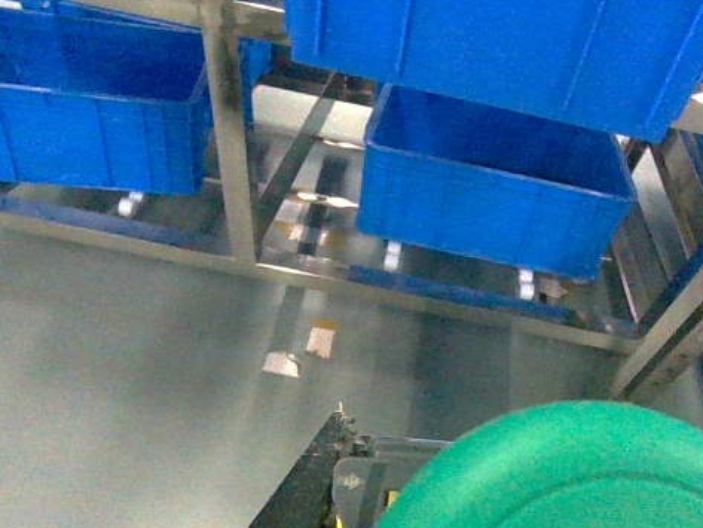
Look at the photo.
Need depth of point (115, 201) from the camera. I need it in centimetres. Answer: 131.2cm.
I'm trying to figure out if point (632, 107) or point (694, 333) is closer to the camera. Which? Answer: Point (632, 107).
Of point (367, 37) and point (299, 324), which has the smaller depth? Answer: Point (367, 37).
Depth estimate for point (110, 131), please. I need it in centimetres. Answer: 94.7cm.
